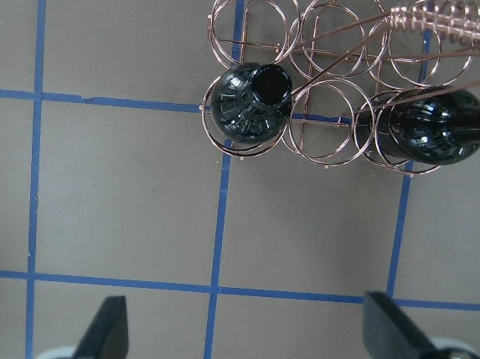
Is the basket at pixel (x=434, y=17) higher or lower than the gripper's aim point in the wrist camera, and by what distance? Answer in mm. Answer in JSON. Count down as positive. -> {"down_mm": -121}
From the fingertips, how far forward (along the gripper axis) is the basket at pixel (x=434, y=17)? Answer in mm. Answer in JSON. -> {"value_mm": 24}
Which side of the fingers is the basket at pixel (x=434, y=17) on, and how far over? Answer in mm. Answer in JSON. Use signs: + is left. -> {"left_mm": -87}
